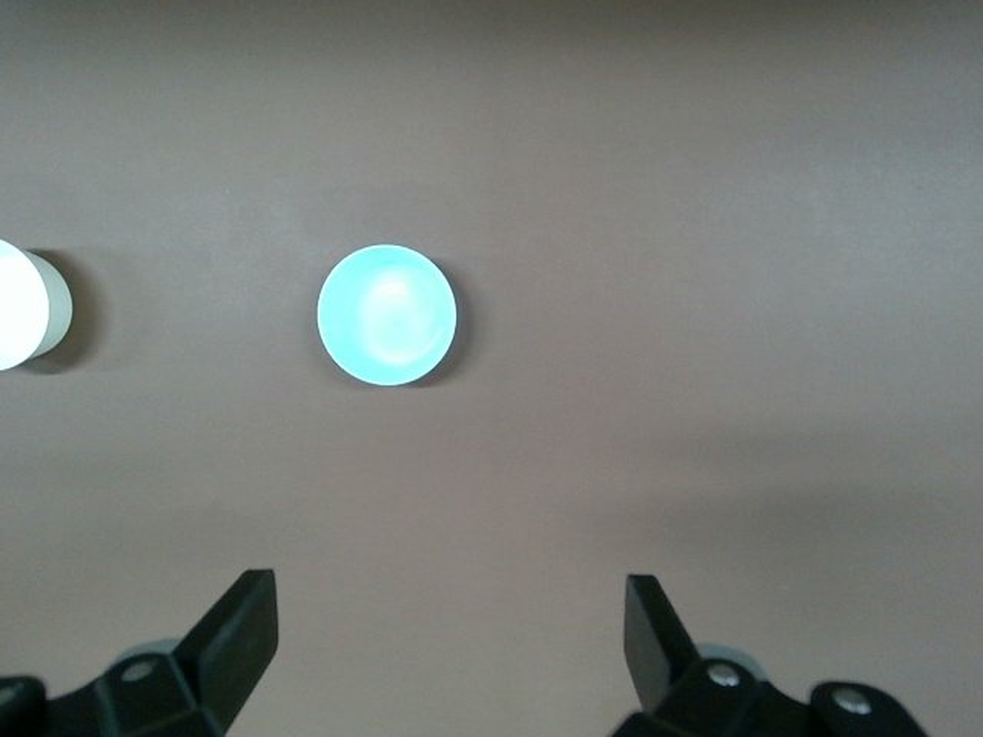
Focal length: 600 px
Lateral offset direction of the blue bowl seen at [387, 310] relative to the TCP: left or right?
Left.
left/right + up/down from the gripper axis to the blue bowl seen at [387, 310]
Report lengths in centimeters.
Left by 8.3 centimeters and up by 7.0 centimeters.
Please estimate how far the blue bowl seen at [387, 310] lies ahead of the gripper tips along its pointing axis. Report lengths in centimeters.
38.8 centimeters.
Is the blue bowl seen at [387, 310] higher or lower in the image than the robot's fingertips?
Higher.
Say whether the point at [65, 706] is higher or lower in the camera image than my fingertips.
Lower.
